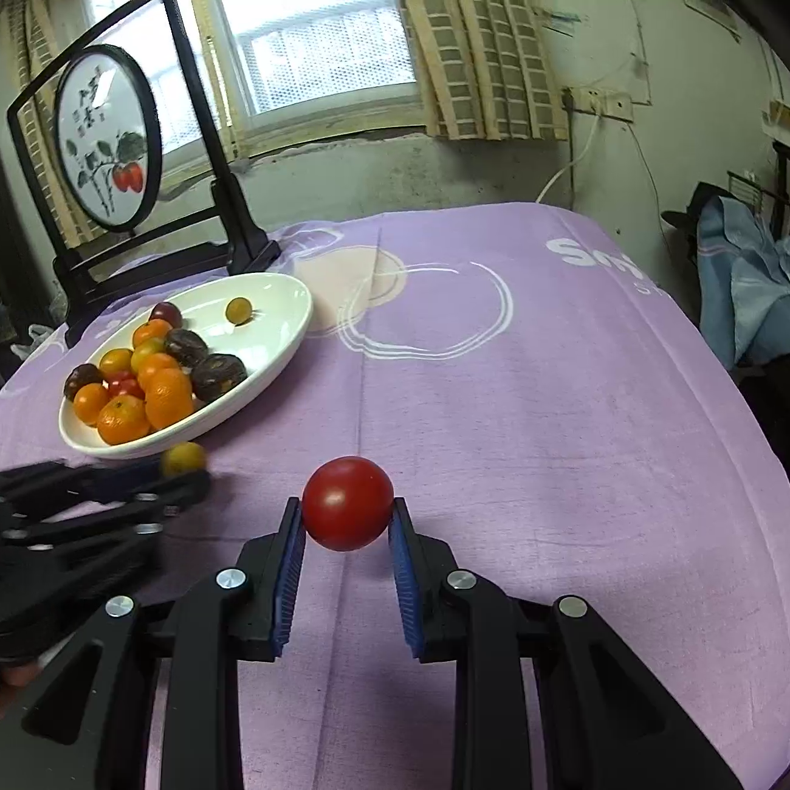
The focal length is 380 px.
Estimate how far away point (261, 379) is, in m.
0.236
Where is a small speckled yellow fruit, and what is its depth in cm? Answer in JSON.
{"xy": [188, 456], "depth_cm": 18.9}
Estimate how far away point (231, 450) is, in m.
0.238
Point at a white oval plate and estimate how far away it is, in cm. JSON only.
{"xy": [265, 344], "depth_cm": 31.1}
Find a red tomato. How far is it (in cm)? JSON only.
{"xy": [346, 500], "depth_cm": 10.6}
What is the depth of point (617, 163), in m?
0.647
